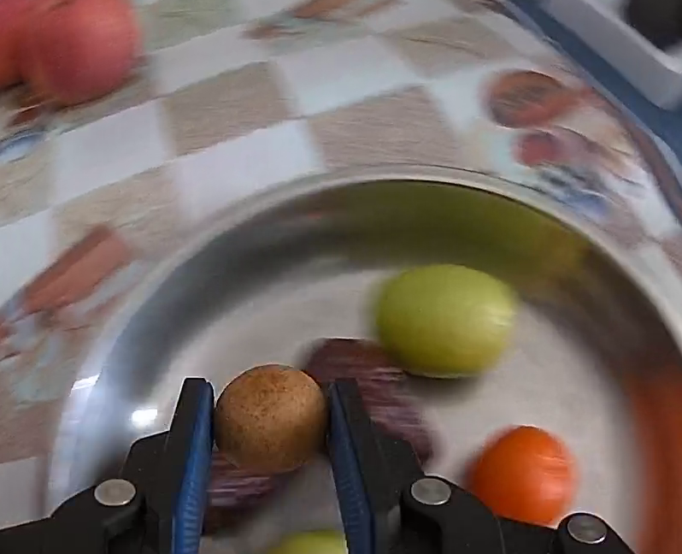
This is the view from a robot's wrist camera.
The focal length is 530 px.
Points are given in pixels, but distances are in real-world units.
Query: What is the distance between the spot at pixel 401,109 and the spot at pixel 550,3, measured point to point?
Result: 16 centimeters.
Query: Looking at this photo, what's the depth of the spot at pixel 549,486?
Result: 14 centimeters.
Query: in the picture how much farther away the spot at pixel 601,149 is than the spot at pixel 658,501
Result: 8 centimeters.
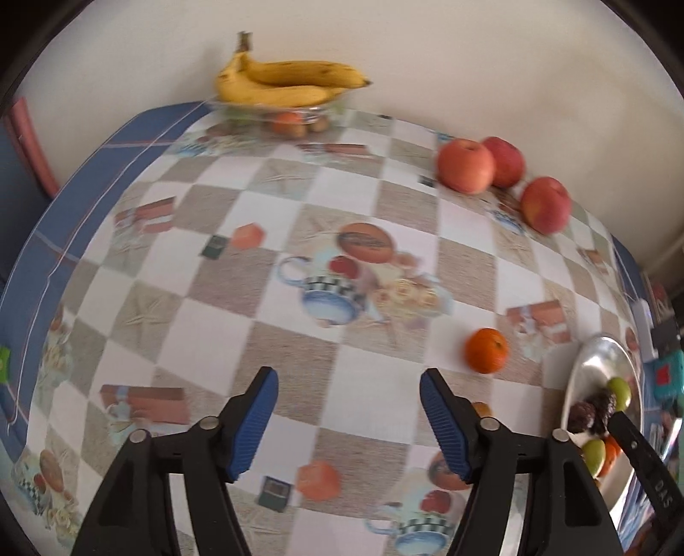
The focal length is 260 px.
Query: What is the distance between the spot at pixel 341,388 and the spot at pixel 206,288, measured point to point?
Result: 13 centimeters.
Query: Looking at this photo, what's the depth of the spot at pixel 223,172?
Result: 25 centimeters.
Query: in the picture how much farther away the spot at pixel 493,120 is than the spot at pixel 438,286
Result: 8 centimeters.
